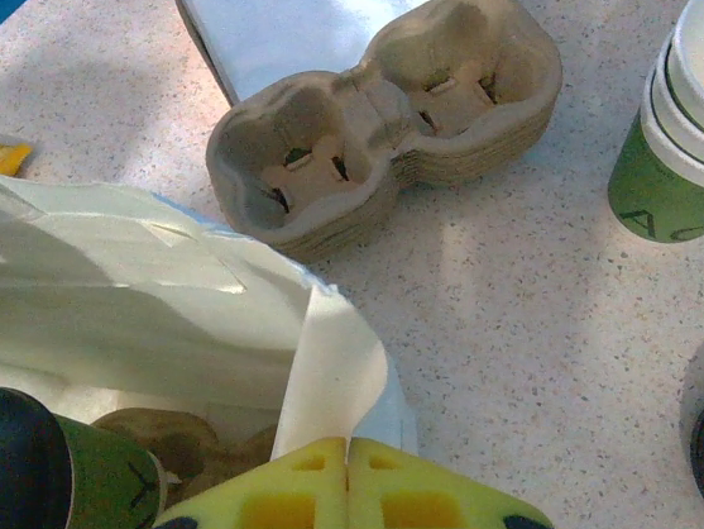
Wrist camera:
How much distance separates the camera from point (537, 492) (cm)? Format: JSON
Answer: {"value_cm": 28.4}
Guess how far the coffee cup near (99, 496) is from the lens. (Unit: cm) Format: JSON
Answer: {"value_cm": 18.8}
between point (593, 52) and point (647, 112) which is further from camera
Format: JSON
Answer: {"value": "point (593, 52)"}
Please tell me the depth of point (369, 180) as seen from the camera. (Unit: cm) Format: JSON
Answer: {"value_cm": 28.1}
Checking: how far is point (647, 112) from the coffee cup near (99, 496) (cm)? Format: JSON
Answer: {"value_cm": 29.1}
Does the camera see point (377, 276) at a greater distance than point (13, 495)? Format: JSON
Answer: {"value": true}
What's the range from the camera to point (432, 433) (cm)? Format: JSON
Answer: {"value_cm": 30.5}
